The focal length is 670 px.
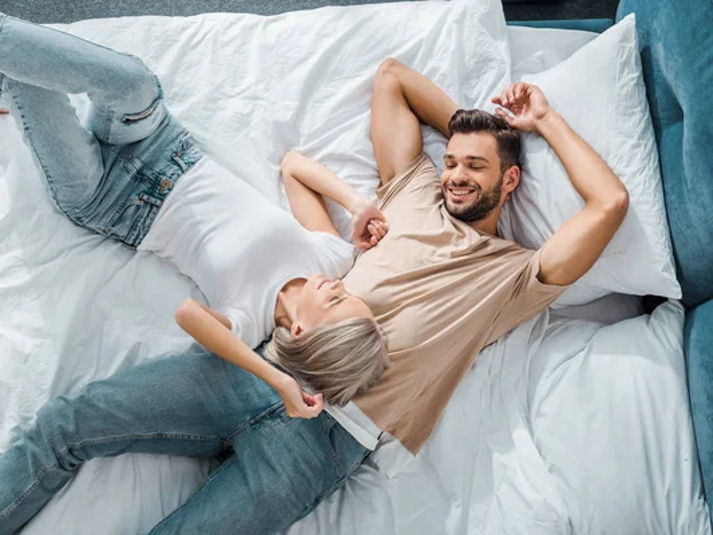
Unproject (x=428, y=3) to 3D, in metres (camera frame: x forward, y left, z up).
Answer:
(2.13, -0.23, 0.84)

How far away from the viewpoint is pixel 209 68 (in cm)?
202

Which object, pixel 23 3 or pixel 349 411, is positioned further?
pixel 23 3

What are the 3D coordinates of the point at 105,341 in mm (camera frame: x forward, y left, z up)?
(1707, 641, -189)

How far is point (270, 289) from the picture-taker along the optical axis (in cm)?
170

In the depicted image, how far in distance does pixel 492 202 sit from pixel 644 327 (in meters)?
0.50

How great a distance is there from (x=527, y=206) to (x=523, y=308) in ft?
0.98

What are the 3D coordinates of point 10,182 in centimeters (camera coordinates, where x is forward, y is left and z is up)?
(181, 94, 23)

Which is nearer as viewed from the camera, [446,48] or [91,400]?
[91,400]

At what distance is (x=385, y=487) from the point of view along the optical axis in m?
1.61

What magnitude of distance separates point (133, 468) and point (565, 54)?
1.70 metres

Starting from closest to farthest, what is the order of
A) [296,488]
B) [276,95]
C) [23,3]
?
[296,488], [276,95], [23,3]

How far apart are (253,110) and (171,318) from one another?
2.20 ft

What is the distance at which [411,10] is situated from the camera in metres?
2.12

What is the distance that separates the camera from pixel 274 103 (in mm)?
1990

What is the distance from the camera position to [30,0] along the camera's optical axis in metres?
2.54

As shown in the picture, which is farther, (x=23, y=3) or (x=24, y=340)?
(x=23, y=3)

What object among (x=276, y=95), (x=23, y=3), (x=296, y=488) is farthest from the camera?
(x=23, y=3)

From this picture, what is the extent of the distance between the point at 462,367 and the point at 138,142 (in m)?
1.02

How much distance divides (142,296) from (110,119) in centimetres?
46

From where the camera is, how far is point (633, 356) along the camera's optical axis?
161cm

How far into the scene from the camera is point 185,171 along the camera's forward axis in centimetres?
179

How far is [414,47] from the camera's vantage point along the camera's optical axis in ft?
6.70
